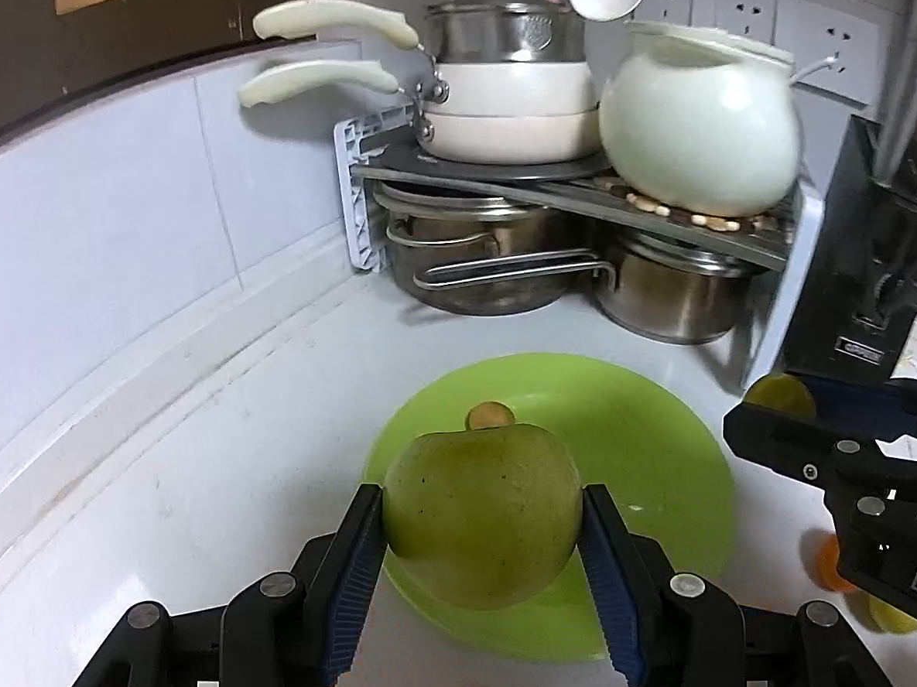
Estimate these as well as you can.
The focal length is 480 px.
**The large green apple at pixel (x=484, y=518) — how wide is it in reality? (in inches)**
1.8 inches or so.

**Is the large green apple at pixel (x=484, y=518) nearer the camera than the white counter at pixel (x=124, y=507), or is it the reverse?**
Pretty sure it's the large green apple.

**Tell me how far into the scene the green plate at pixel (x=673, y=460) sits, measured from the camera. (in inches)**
Depth: 11.1 inches.

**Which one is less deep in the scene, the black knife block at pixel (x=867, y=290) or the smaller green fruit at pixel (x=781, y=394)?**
The smaller green fruit.

